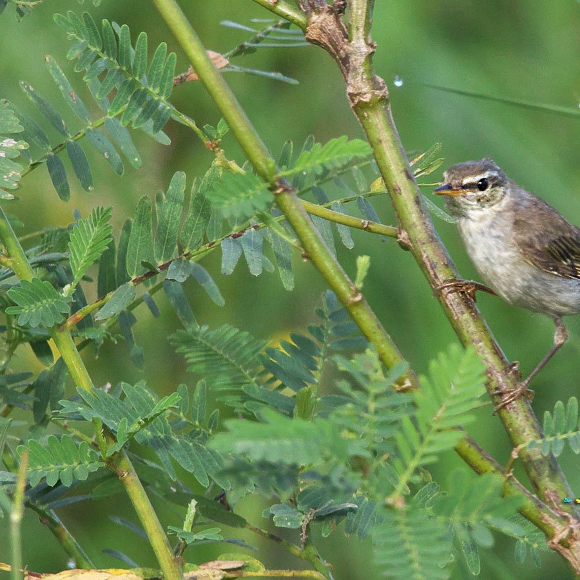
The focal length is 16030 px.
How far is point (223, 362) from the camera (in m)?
5.856
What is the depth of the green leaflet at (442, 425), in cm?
379.9
